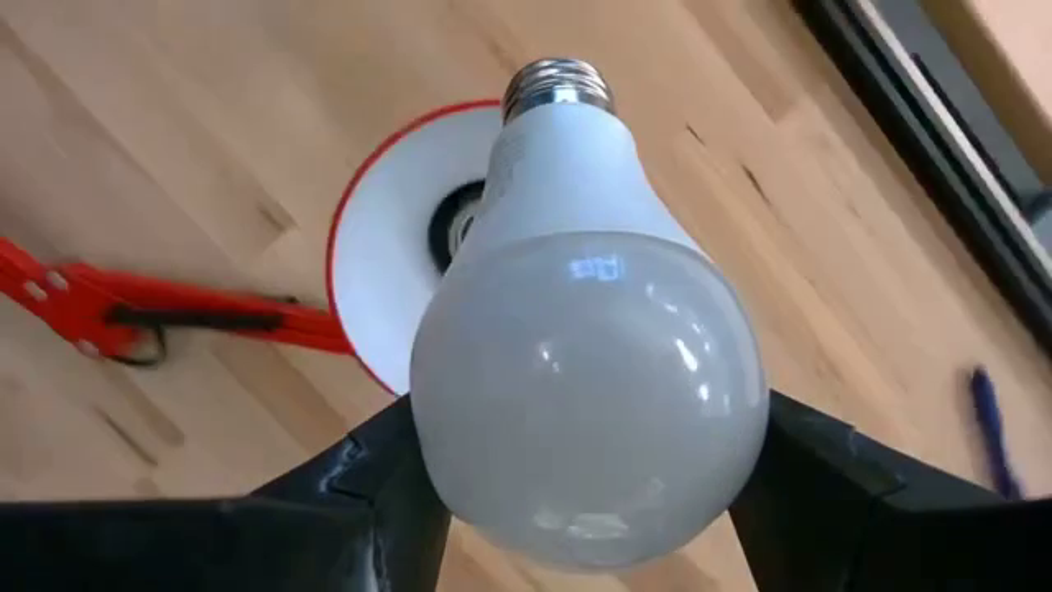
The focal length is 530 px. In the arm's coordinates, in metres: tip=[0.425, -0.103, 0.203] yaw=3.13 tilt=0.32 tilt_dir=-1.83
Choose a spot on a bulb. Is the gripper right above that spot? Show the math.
Bulb: pixel (585, 356)
Going straight down, the gripper lands at: (586, 387)
Gap right in the image ≈ -0.008 m
Gap up in the image ≈ 0.014 m
Image right, in the arm's axes = (cos(yaw), sin(yaw)) = (cos(3.13), sin(3.13)) = (-1.000, 0.012)
Image up, in the arm's axes = (-sin(yaw), cos(yaw)) = (-0.012, -1.000)
Move = gap right × image right + gap up × image up = -0.008 × (-1.000, 0.012) + 0.014 × (-0.012, -1.000) = (0.008, -0.014) m
New position = tip + move = (0.425, -0.103) + (0.008, -0.014) = (0.433, -0.117) m
Length of the move = √(0.008² + (-0.014)²) = 0.016 m
Lined up (within 0.02 m)? 0.016 < 0.02, so yes
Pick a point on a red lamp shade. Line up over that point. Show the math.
Red lamp shade: pixel (387, 270)
Going straight down, the gripper lands at: (586, 387)
Gap right in the image ≈ -0.057 m
Gap up in the image ≈ 0.024 m
Image right, in the arm's axes = (cos(yaw), sin(yaw)) = (cos(3.13), sin(3.13)) = (-1.000, 0.012)
Image up, in the arm's axes = (-sin(yaw), cos(yaw)) = (-0.012, -1.000)
Move = gap right × image right + gap up × image up = -0.057 × (-1.000, 0.012) + 0.024 × (-0.012, -1.000) = (0.057, -0.025) m
New position = tip + move = (0.425, -0.103) + (0.057, -0.025) = (0.482, -0.128) m
Length of the move = √(0.057² + (-0.025)²) = 0.062 m
Lined up before moving (within 0.02 m)? 0.062 ≥ 0.02, so no
